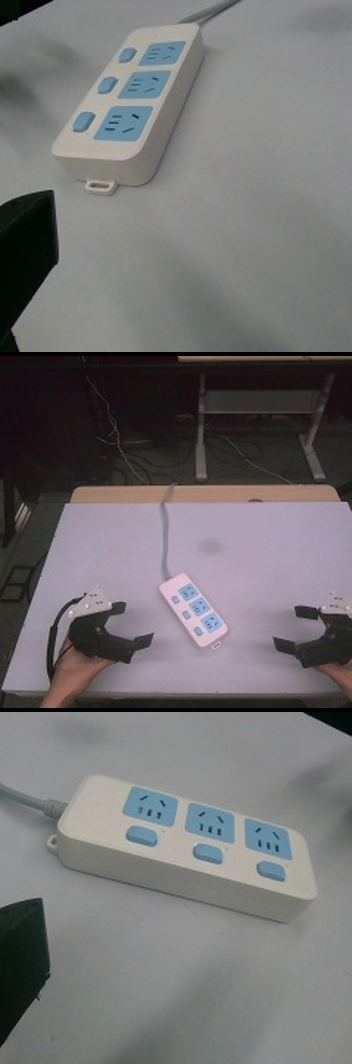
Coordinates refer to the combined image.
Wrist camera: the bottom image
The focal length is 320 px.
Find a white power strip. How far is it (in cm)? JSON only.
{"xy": [185, 844], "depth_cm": 19.9}
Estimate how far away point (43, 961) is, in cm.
8.6
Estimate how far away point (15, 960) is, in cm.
7.4
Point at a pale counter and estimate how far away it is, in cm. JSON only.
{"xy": [170, 991], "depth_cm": 16.9}
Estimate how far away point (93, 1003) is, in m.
0.16
